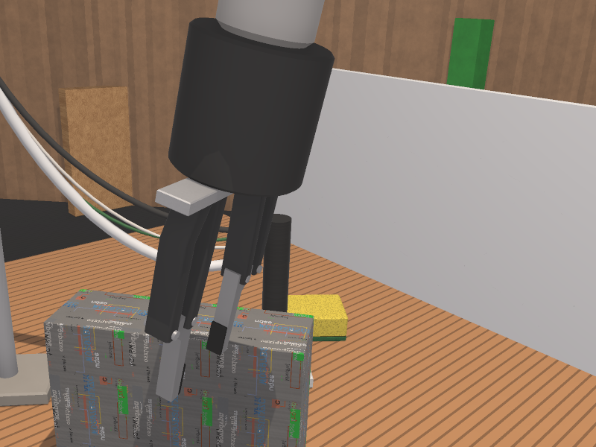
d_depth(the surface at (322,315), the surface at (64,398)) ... 27 centimetres
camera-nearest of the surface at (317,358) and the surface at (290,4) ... the surface at (290,4)
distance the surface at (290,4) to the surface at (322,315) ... 56 centimetres
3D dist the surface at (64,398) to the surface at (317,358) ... 32 centimetres
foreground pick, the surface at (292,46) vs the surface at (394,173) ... the surface at (292,46)
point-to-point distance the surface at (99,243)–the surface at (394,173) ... 51 centimetres
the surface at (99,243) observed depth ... 103 centimetres
